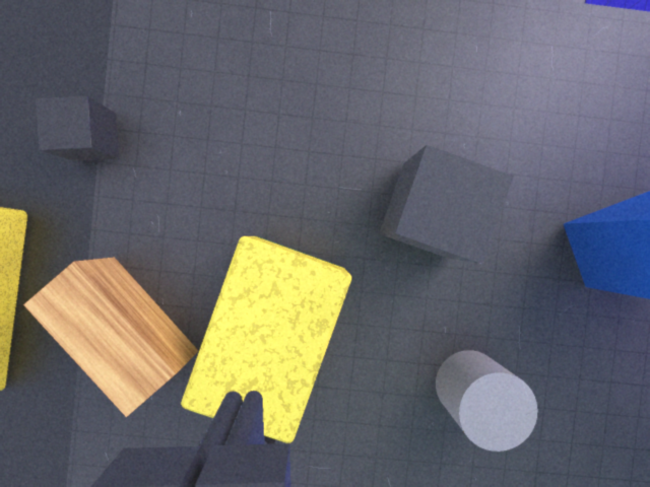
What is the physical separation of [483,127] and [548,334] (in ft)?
0.46

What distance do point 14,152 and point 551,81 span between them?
34.1 cm

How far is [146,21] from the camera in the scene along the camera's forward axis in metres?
0.22

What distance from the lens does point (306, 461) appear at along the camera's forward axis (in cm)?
23.1

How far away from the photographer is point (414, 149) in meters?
0.23

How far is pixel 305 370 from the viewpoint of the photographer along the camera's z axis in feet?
0.62

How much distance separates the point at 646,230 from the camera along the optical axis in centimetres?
17.6

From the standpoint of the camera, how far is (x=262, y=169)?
22.7 centimetres

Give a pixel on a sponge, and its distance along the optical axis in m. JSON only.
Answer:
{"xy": [268, 333], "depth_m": 0.188}

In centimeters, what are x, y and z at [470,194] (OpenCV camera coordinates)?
(7.4, -2.5, 18.3)

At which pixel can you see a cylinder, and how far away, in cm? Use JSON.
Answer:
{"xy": [486, 401], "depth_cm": 19.5}

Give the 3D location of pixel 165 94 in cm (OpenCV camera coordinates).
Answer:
(-10.0, -9.3, 22.4)

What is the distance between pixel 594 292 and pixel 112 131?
0.32 m

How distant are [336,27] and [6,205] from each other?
0.23m

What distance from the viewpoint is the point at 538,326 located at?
23.4 centimetres

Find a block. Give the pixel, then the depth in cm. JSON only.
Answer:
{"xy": [112, 330], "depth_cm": 18.9}

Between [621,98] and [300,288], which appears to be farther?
[621,98]

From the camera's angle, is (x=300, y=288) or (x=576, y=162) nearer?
(x=300, y=288)

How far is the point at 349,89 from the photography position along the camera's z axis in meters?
0.23
